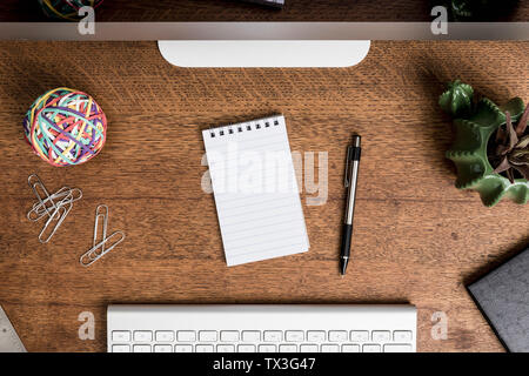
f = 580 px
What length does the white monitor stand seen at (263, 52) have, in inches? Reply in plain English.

Measured along its longest side, the white monitor stand seen at (263, 52) is about 7.4 inches.

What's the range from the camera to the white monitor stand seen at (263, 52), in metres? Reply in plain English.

The white monitor stand seen at (263, 52) has a depth from the camera of 0.530 metres.

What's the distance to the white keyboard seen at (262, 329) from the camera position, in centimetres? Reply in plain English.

From where the picture was taken, the white keyboard seen at (262, 329) is about 54.5 centimetres away.

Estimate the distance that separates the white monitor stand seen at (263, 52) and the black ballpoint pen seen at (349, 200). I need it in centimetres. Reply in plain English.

A straight line from the white monitor stand seen at (263, 52) to the black ballpoint pen seen at (349, 200) would be 15.6 centimetres long.

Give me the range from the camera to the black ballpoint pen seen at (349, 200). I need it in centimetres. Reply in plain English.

The estimated depth of the black ballpoint pen seen at (349, 200) from the camera is 53.6 centimetres.

